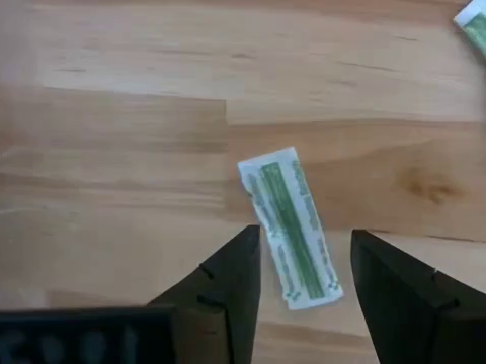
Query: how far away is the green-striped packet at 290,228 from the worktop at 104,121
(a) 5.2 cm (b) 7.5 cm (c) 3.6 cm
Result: (b) 7.5 cm
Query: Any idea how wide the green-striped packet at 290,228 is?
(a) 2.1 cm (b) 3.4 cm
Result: (a) 2.1 cm
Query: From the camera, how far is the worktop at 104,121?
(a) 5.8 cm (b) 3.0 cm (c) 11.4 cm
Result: (c) 11.4 cm
